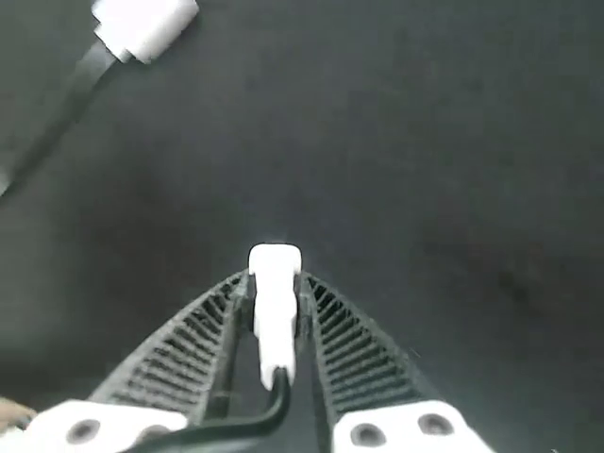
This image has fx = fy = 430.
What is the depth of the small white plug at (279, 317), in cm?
12.3
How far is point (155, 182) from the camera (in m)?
0.245
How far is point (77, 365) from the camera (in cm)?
24.6
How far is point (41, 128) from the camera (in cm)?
25.6
